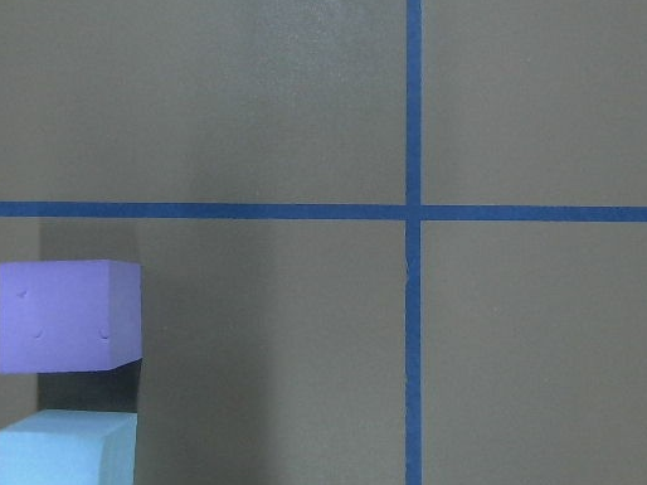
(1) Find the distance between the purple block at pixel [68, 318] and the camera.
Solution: 31.6 centimeters.
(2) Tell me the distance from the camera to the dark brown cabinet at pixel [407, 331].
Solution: Not in frame.
